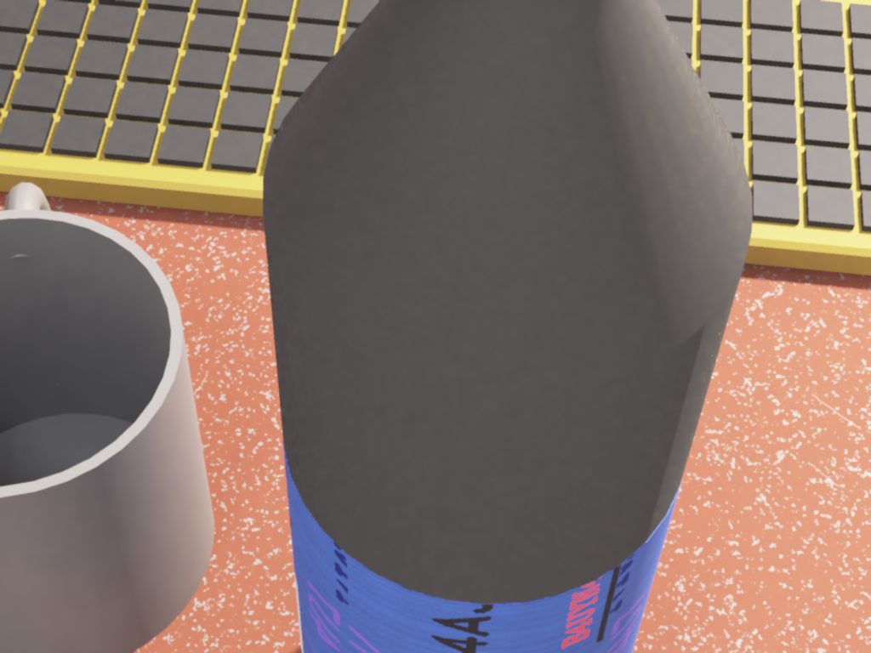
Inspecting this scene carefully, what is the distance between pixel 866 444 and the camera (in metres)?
0.545

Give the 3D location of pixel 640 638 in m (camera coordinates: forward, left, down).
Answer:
(0.502, -0.062, 0.094)

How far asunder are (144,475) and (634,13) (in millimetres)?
225

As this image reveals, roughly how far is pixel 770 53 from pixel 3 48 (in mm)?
284

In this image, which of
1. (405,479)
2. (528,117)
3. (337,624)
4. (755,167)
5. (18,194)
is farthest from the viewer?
(755,167)

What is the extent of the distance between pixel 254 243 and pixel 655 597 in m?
0.188

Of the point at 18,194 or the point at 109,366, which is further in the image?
the point at 109,366

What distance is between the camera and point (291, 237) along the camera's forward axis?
0.285 metres

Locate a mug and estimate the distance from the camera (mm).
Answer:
(68, 402), 533 mm

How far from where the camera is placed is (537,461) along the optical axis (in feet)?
0.959

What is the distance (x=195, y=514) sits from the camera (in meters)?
0.482

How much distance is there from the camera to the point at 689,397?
12.00 inches

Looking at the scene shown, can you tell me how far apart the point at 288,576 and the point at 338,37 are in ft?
0.716

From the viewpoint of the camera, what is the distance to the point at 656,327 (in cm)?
27.6

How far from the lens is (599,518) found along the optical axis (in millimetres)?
318

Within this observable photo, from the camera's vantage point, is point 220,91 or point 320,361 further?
point 220,91

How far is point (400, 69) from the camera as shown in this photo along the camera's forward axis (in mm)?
260

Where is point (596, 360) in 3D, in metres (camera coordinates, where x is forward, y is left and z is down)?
(0.274, -0.026, 0.006)
